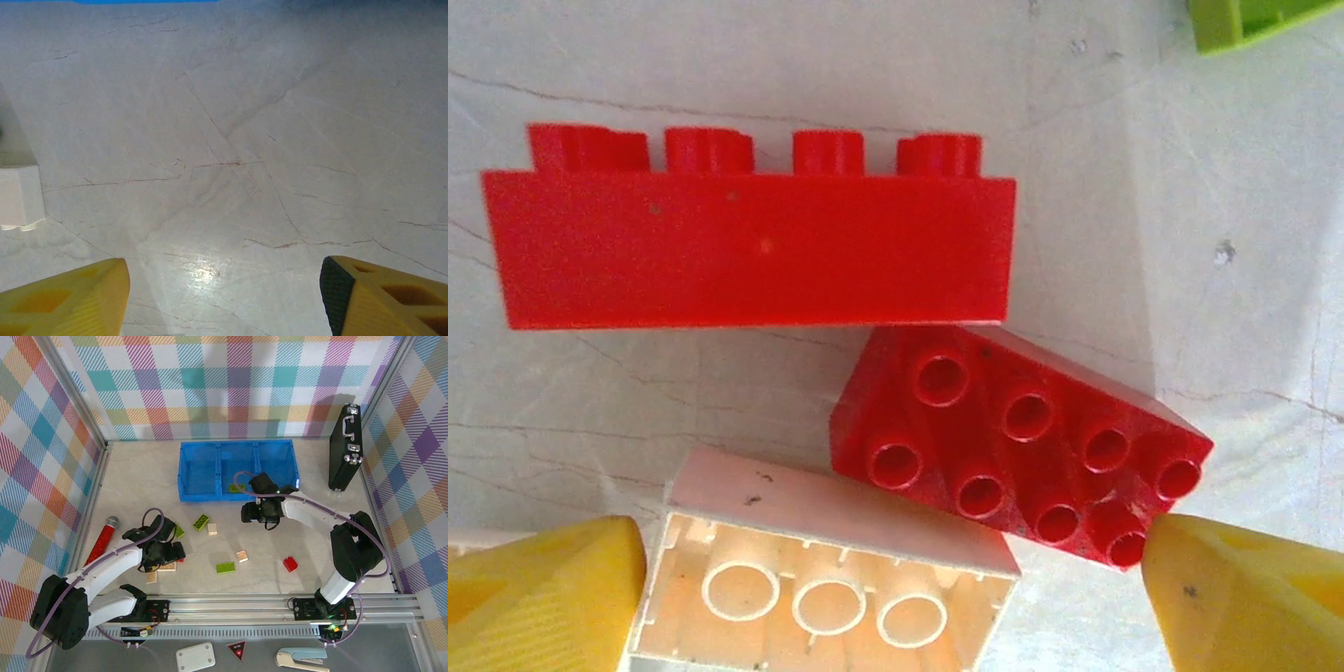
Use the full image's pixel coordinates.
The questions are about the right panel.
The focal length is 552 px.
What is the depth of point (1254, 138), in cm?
10.2
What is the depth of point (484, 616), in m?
0.061
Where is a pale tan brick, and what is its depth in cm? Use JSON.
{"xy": [826, 588], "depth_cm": 10.1}
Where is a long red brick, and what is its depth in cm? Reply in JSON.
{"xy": [748, 252], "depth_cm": 6.7}
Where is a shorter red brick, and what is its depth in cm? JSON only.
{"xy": [1022, 455], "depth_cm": 9.7}
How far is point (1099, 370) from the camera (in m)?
0.114
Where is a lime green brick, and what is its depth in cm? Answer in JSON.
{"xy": [1260, 21], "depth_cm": 8.3}
